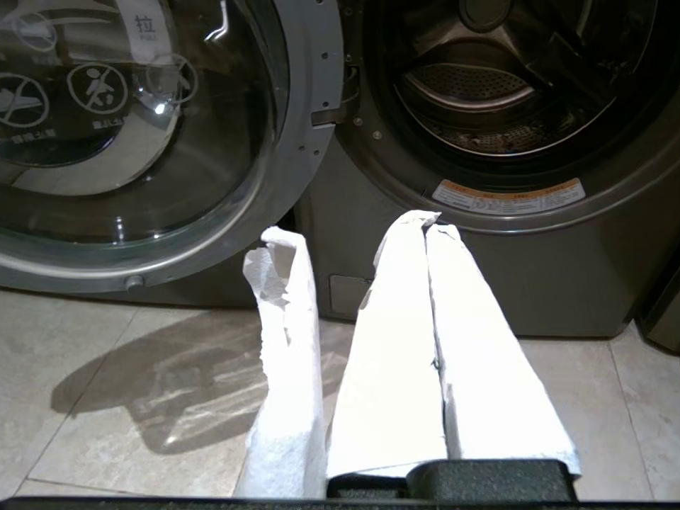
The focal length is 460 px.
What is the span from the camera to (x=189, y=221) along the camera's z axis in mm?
644

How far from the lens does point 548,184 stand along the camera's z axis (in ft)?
2.326

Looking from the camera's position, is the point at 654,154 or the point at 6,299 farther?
the point at 6,299

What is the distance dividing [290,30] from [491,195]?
40.2 cm

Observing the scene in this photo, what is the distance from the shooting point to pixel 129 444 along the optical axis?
2.651 feet

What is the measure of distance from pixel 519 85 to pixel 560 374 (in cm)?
69.1

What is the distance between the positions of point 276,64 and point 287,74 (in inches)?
0.63

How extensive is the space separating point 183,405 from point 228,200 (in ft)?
1.440

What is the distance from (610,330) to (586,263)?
8.40 inches

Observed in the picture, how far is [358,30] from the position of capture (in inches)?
23.92

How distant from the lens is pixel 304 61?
0.538 m

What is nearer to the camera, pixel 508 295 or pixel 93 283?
pixel 93 283

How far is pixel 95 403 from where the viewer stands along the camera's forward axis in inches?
34.40

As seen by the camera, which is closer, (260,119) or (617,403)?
(260,119)

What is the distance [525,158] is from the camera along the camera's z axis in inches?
29.56

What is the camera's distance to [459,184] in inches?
28.91

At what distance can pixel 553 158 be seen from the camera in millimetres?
723

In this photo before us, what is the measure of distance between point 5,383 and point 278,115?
779 mm

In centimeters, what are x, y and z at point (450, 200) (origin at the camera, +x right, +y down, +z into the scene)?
(18.1, -8.9, 75.2)

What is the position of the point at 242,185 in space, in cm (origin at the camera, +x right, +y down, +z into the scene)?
(-12.7, -9.0, 61.4)

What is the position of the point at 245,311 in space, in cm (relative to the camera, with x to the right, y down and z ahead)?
(-20.4, 12.2, 101.2)
